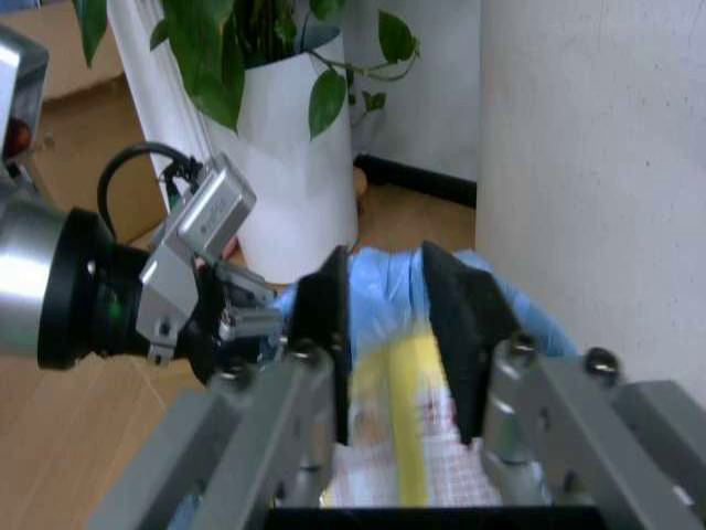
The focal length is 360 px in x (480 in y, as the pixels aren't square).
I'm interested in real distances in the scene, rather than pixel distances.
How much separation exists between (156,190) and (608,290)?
1340mm

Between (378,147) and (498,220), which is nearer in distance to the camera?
(498,220)

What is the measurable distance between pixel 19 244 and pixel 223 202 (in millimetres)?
94

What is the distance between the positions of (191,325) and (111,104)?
1186mm

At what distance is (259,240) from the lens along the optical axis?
0.910 metres

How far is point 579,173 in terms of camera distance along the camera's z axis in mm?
329

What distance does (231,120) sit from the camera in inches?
25.85

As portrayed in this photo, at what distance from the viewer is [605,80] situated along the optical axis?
0.289 meters

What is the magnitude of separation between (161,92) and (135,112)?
0.201 meters

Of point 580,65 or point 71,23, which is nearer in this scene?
point 580,65

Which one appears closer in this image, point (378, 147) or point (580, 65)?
point (580, 65)

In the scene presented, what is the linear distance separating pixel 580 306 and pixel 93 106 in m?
1.322

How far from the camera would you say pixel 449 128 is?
1.025 meters

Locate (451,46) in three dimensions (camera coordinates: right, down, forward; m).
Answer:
(0.263, -0.434, 0.928)

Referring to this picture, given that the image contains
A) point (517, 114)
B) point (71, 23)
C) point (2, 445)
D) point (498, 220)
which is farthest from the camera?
point (71, 23)

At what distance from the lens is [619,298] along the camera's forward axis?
0.346 m

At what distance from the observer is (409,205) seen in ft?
3.690

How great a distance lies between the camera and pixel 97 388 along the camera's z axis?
83.1cm

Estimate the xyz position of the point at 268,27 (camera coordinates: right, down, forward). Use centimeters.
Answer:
(-17.4, -37.7, 73.8)

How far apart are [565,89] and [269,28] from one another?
615mm

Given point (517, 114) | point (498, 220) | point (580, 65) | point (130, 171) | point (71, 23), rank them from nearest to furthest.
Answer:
1. point (580, 65)
2. point (517, 114)
3. point (498, 220)
4. point (71, 23)
5. point (130, 171)

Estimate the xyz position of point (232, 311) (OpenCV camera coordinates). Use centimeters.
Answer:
(-8.0, 2.2, 23.8)

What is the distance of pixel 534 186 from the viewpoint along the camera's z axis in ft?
1.226
